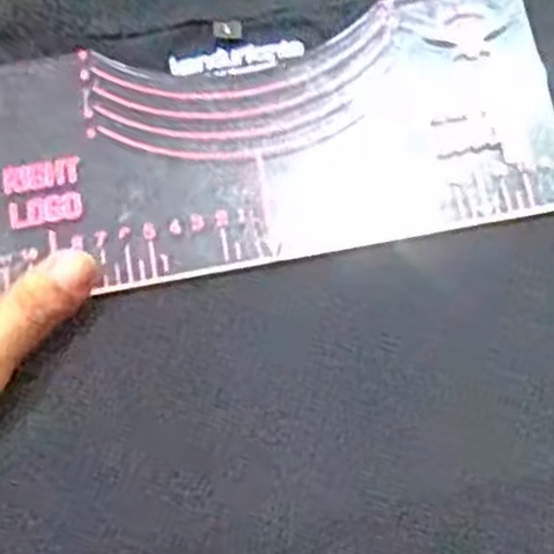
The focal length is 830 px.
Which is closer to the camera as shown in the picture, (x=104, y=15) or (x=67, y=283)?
(x=67, y=283)

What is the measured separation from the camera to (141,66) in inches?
15.73

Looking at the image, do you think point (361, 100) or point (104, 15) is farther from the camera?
point (104, 15)

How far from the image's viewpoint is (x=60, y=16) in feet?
1.363

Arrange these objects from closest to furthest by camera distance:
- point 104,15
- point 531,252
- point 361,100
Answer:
point 531,252 < point 361,100 < point 104,15

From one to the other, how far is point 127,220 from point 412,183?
0.121m

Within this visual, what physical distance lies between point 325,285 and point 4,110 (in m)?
0.159

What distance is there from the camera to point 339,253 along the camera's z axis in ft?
1.144

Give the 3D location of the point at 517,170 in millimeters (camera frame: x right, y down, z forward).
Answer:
(104, -46, 353)

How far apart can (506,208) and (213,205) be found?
0.123 meters

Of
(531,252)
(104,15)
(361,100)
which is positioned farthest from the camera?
(104,15)

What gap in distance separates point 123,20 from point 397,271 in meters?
0.176

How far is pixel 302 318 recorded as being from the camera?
0.345m

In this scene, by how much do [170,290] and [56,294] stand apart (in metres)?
0.043

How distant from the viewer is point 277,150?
1.213ft

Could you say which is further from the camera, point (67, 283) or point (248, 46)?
point (248, 46)

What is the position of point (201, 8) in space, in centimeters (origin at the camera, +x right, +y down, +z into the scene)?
(-3.2, -12.2, 41.4)

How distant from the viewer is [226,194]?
36.4 centimetres

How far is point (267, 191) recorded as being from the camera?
1.187 feet

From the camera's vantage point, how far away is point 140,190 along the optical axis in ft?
1.217

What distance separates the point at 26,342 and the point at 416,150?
17.8 cm

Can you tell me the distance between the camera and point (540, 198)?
1.136 feet

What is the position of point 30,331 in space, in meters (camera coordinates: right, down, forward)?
(-0.093, 0.022, 0.338)
